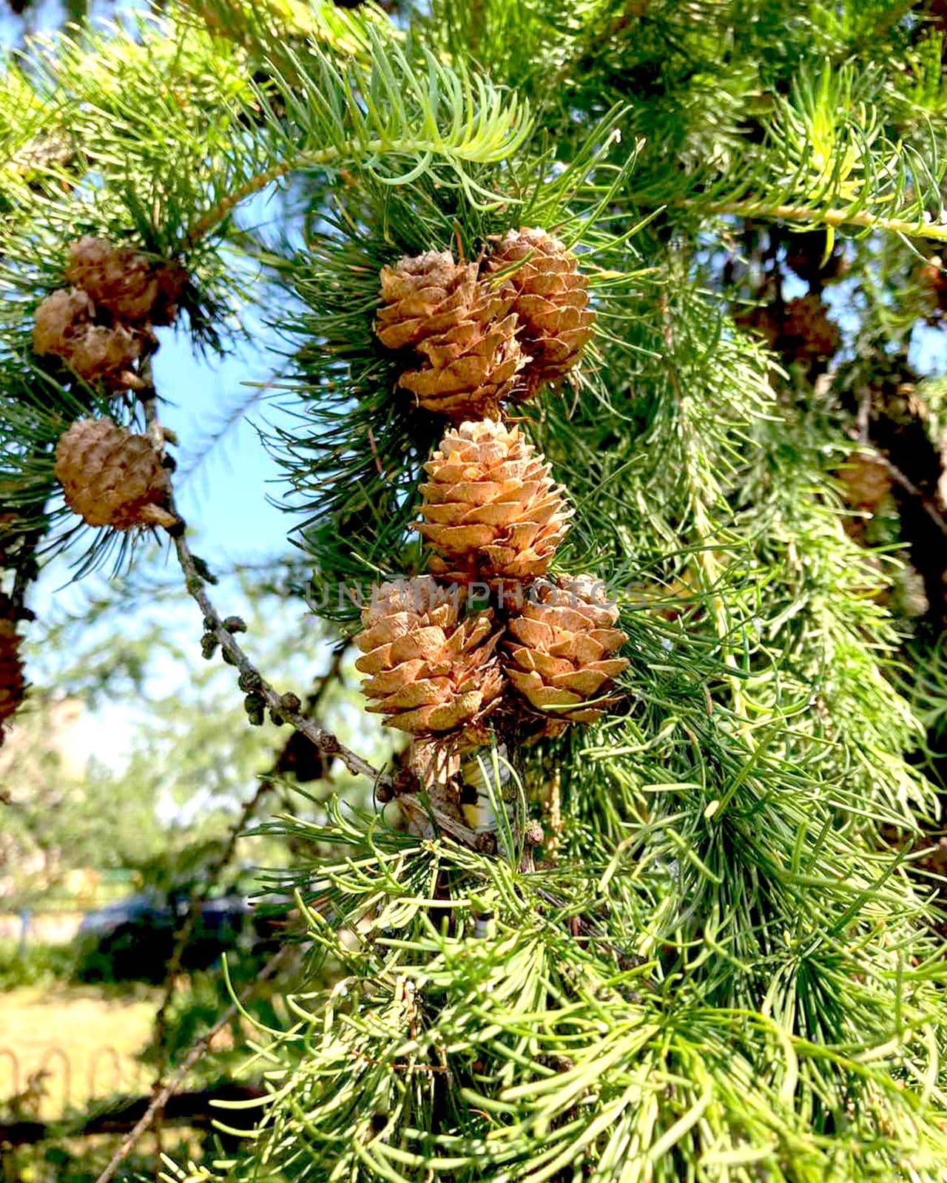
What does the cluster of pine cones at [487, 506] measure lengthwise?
0.080 m
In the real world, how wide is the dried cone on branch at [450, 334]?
0.024 m
